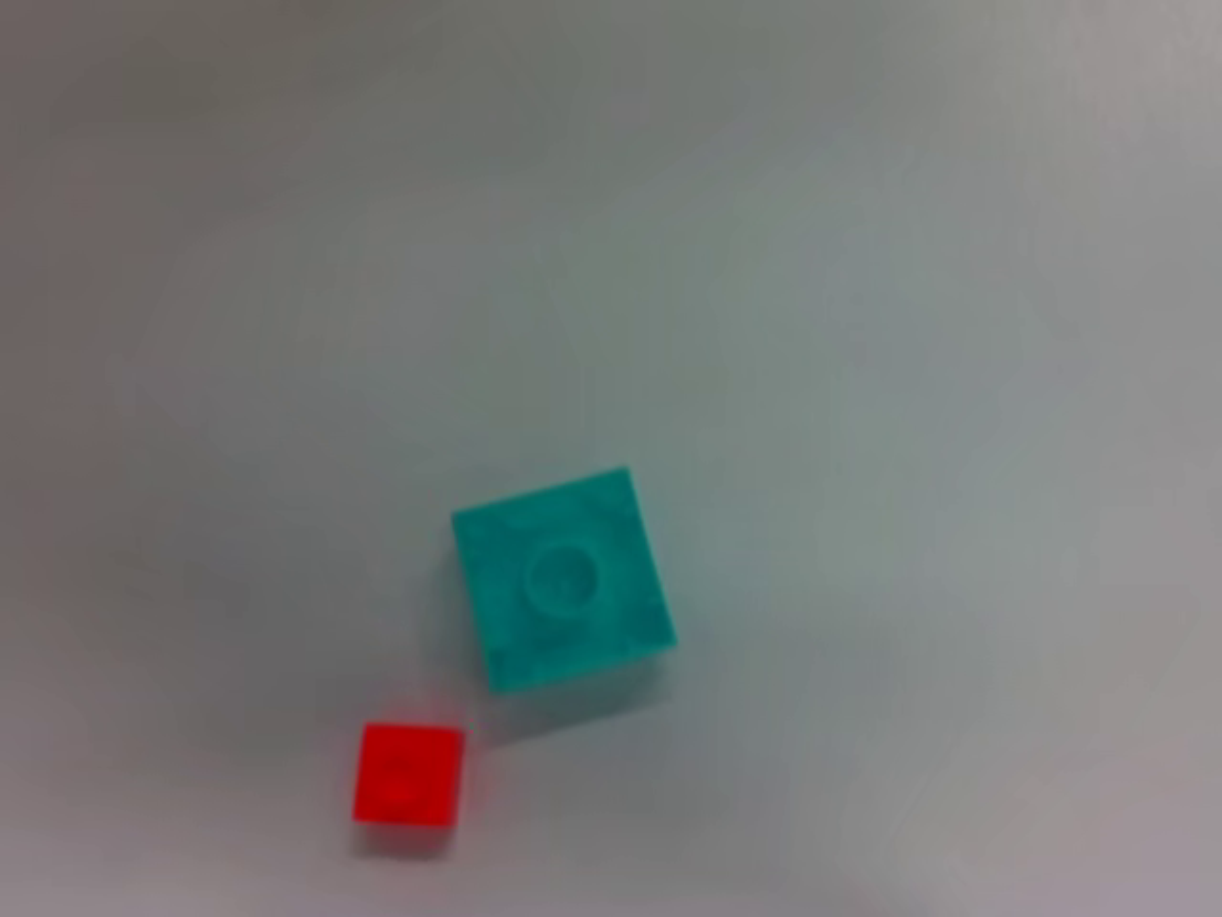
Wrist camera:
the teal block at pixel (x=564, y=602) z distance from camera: 204 millimetres
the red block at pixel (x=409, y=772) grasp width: 18 millimetres
